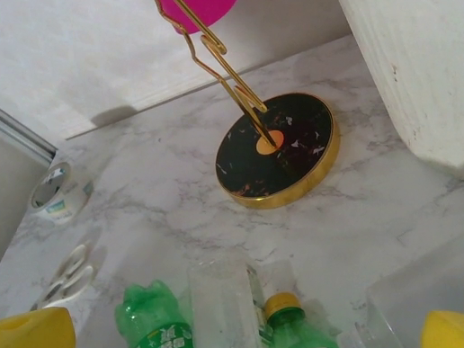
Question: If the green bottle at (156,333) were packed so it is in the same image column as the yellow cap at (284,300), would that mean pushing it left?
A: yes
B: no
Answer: B: no

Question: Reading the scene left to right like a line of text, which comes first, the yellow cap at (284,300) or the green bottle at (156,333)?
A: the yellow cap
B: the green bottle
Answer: B: the green bottle

